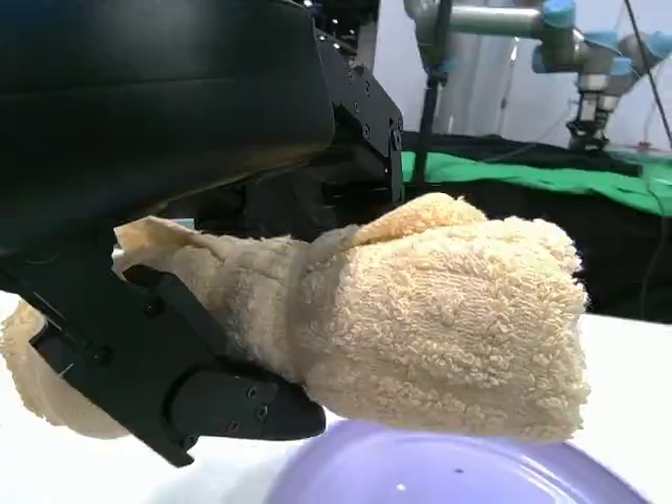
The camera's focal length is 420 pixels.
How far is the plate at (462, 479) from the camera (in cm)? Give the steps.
Real span: about 17.5 cm
Edge pixels: (287, 462), (599, 462)
Span in pixels = 599 - 287 = 312 px
Depth = focal length * real span / span in pixels = 420 * 17.5 / 312 = 23.6 cm
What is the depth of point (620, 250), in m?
0.67
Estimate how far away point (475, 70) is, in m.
1.46
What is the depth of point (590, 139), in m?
1.07
